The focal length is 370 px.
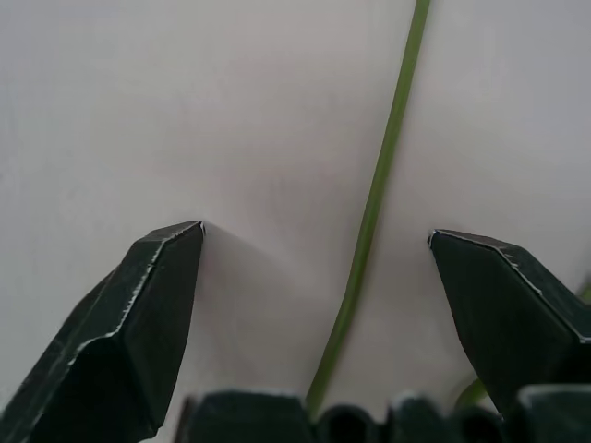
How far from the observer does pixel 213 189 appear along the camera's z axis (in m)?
0.108

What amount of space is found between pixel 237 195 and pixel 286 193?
14 millimetres

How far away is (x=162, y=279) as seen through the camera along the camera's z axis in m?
0.069

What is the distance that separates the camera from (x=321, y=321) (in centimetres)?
10.1

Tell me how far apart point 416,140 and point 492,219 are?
0.102 feet

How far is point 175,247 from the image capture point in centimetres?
7.7

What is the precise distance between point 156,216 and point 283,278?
0.041 meters

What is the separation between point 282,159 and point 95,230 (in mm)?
59

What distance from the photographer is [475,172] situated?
0.339 ft

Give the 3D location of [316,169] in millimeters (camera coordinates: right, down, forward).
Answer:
(8, -15, 106)

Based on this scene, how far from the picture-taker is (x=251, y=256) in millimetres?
104

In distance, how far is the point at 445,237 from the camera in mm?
89

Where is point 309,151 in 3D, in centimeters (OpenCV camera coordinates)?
(0.6, -2.0, 10.7)

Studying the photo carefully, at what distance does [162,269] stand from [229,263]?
1.40 inches

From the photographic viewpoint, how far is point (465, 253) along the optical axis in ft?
0.273

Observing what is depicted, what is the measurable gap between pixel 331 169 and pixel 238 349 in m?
0.057

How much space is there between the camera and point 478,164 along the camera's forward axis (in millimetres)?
104

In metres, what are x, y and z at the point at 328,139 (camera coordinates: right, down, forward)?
(0.011, -0.024, 0.107)
